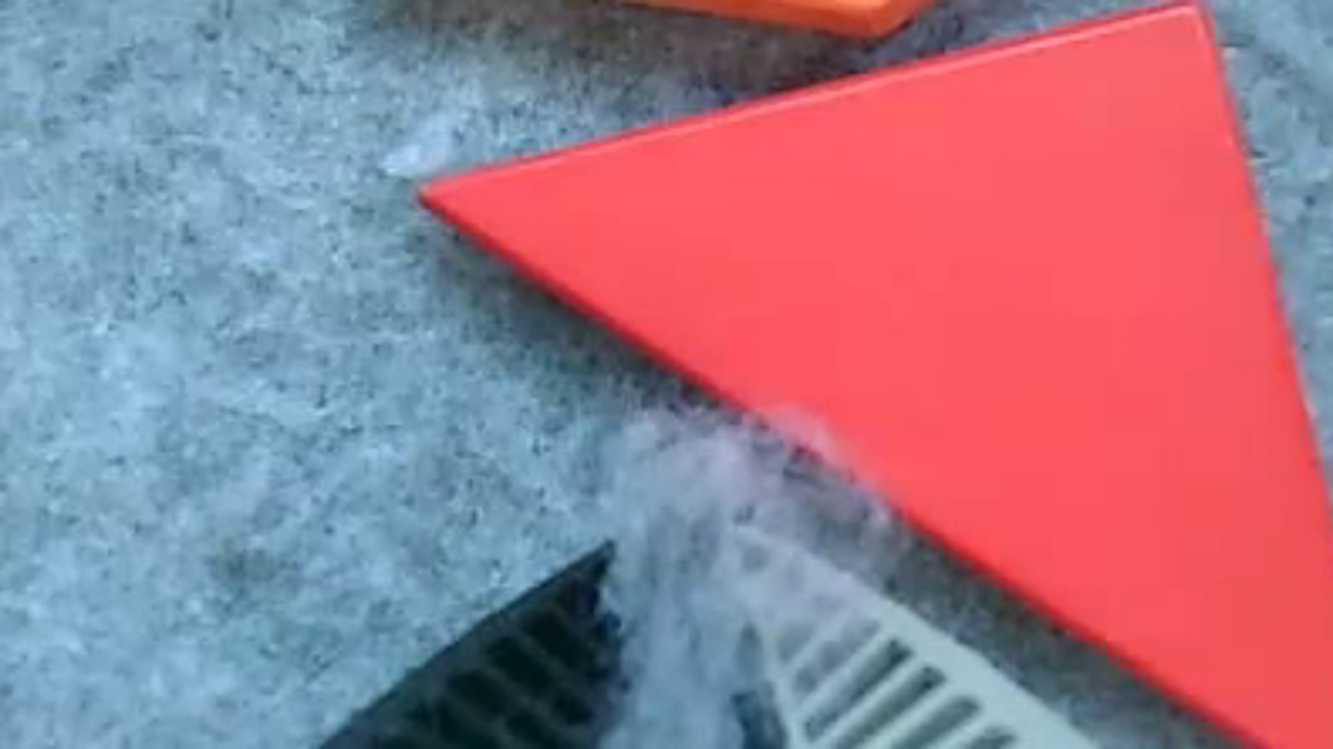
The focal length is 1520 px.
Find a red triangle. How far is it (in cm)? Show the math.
Pixel: (990, 258)
Endpoints: (909, 515), (1213, 49)
Span in pixels = √((1213 - 909)² + (515 - 49)²) = 556 px
True span ≈ 4.4 cm
Distance from the camera = focal length · true span / span in pixels = 1520 · 4.4 / 556 = 12.0 cm
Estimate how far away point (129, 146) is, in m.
0.142
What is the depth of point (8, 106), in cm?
14.4
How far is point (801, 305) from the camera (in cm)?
12.3
